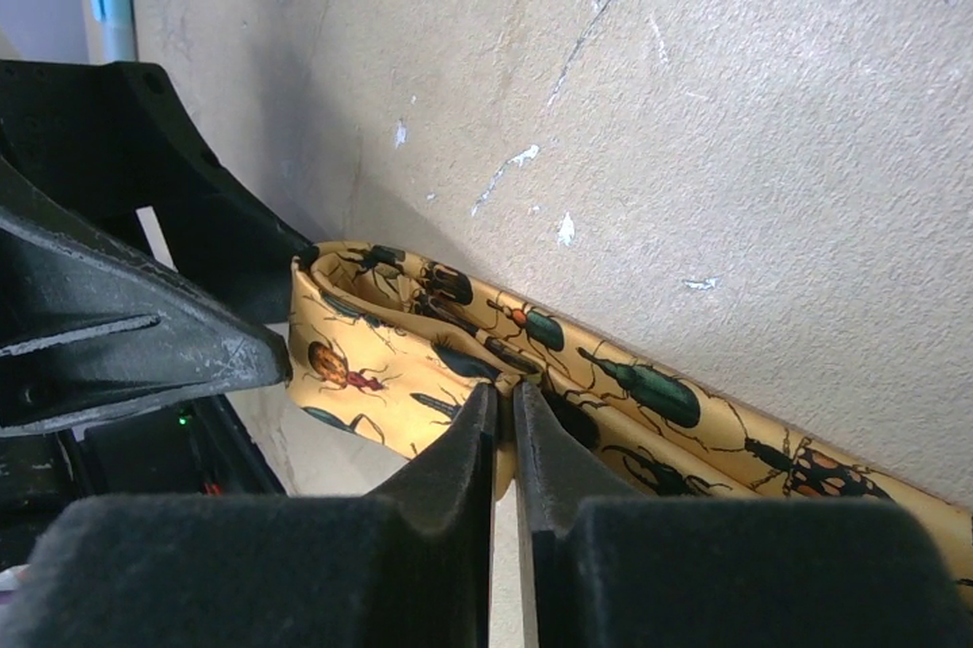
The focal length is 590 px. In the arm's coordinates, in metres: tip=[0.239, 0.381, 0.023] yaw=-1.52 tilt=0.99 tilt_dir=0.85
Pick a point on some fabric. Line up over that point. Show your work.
Fabric: pixel (407, 331)
Where the gripper would land: (540, 381)
Offset right in the image ~ -0.020 m
Offset up in the image ~ 0.015 m
Image right, in the arm's axes = (cos(yaw), sin(yaw)) = (cos(-1.52), sin(-1.52)) = (0.051, -0.999)
Image up, in the arm's axes = (-sin(yaw), cos(yaw)) = (0.999, 0.051)
Move = offset right * image right + offset up * image up = -0.020 * (0.051, -0.999) + 0.015 * (0.999, 0.051) = (0.014, 0.021) m
Target = tip + move = (0.239, 0.381) + (0.014, 0.021) = (0.253, 0.402) m
Length of the move = sqrt(0.014**2 + 0.021**2) = 0.025 m
Lined up before moving (within 0.02 m)? 0.025 >= 0.02, so no
